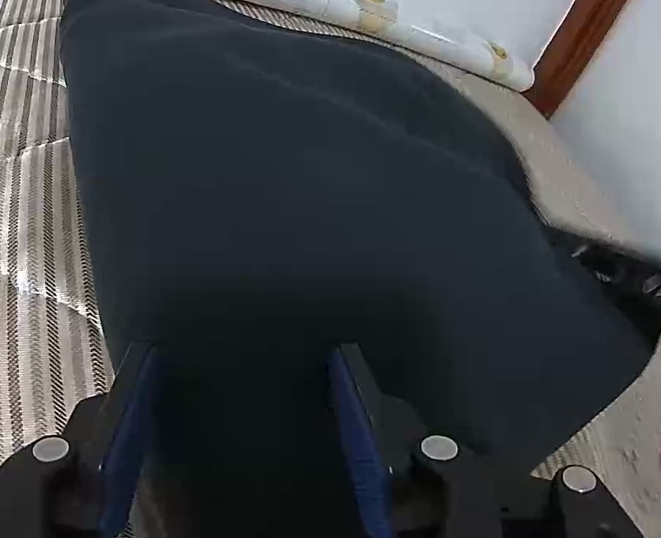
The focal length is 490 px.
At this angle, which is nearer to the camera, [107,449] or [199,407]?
[107,449]

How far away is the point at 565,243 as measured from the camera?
0.720 feet

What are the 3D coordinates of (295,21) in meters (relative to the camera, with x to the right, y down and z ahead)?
(-0.031, -0.270, 0.493)

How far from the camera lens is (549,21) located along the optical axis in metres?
0.668

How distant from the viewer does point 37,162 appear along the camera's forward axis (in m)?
0.196

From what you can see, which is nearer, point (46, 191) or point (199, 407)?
point (199, 407)

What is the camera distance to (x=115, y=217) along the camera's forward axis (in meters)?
0.152

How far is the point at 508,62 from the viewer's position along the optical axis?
2.125ft

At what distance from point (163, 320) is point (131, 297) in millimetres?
13

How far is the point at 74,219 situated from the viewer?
18.9cm

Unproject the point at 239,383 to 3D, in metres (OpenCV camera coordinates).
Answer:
(-0.024, 0.032, 0.133)

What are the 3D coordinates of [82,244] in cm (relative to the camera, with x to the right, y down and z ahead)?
(-10.1, -0.9, 18.3)

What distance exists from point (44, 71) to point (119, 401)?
24.2 cm

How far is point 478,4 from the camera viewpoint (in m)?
0.619

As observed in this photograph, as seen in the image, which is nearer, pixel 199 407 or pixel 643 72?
pixel 199 407

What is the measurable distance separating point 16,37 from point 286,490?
0.312 m

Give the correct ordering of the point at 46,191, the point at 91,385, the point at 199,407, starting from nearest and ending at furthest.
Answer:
the point at 199,407, the point at 91,385, the point at 46,191

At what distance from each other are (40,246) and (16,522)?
0.480 ft

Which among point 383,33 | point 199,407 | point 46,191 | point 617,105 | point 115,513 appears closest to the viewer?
point 115,513

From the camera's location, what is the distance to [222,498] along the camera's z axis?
116 mm

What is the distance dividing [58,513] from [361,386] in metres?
0.066

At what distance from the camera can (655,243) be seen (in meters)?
0.669
